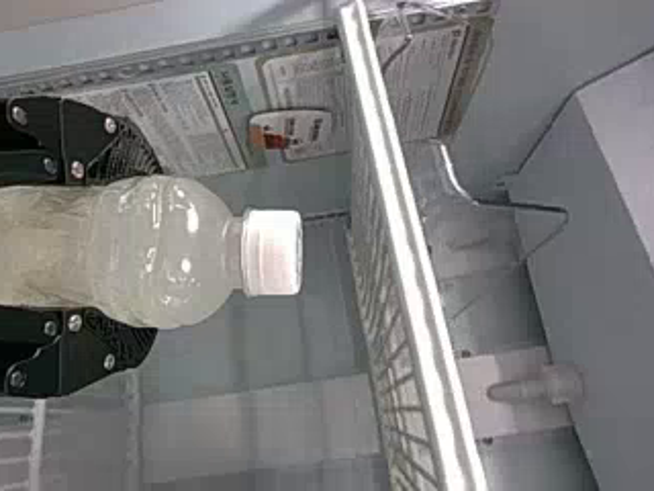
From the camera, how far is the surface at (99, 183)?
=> 149 mm
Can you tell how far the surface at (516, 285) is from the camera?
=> 534 mm
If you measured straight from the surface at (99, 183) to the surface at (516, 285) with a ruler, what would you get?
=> 493 mm
